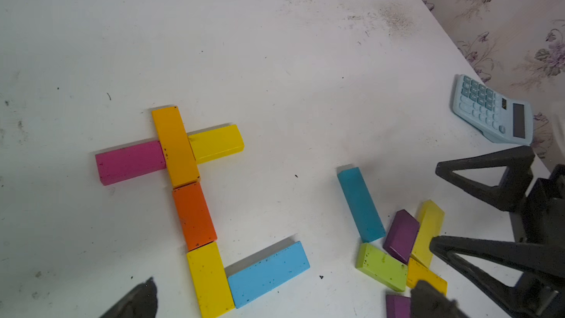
| the orange block at (194, 216) L/R of the fingertips | left |
| measured fingertip distance to the amber block at (175, 146) (cm) | 23 |
| side shift to align with the yellow block at (218, 142) (cm) | 8 to the left |
| end effector tip to the light blue block at (267, 274) distance (cm) | 19 |
| forward gap from the fingertips along the tool axis to the magenta block at (129, 162) (cm) | 17 |
